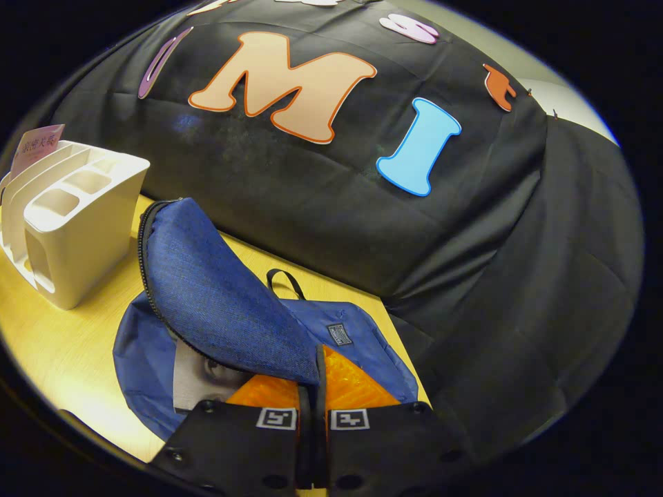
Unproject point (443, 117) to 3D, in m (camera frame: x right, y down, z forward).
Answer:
(0.316, -0.411, 0.452)

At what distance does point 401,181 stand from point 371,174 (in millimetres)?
83

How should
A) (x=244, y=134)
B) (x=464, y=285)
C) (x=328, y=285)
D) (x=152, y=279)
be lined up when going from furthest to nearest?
(x=464, y=285), (x=328, y=285), (x=244, y=134), (x=152, y=279)

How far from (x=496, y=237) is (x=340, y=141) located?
0.65 metres

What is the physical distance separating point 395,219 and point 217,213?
1.554ft

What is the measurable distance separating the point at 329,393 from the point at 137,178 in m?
0.38

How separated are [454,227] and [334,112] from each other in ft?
1.64

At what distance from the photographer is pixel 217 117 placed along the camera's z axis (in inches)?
15.14

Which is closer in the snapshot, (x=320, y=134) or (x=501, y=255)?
(x=320, y=134)

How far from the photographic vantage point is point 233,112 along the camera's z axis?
385 mm

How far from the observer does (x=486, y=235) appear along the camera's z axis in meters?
0.63

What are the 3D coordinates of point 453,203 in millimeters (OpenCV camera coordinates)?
(362, -150, 572)

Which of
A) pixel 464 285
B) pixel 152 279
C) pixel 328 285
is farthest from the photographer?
pixel 464 285

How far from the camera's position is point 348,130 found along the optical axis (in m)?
0.45

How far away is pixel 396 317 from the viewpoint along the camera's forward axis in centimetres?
75.2

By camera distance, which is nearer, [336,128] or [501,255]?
[336,128]

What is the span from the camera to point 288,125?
0.42 m

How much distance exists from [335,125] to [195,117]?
34.8 centimetres

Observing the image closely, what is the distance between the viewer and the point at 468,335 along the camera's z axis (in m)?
0.65

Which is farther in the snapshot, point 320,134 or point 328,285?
point 328,285

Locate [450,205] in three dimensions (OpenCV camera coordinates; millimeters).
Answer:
(352, -145, 573)

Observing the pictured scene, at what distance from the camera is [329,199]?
0.53 metres

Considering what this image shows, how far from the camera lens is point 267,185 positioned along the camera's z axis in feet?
1.61
